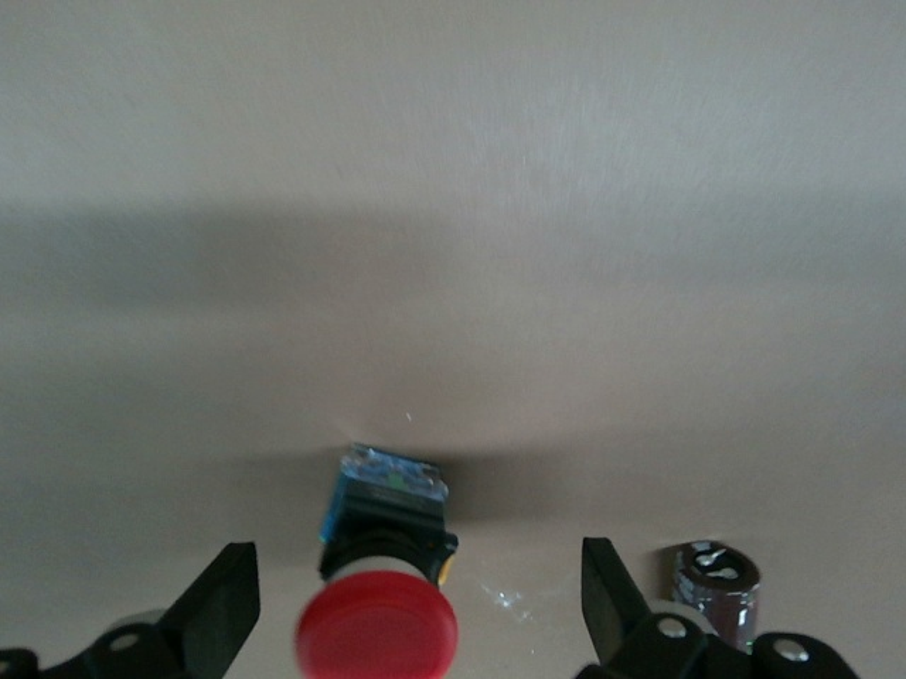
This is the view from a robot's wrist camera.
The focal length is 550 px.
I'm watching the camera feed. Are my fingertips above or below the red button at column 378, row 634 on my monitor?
Above.

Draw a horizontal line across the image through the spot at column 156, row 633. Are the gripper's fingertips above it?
Yes.

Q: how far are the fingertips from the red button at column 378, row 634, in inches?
1.6 inches.

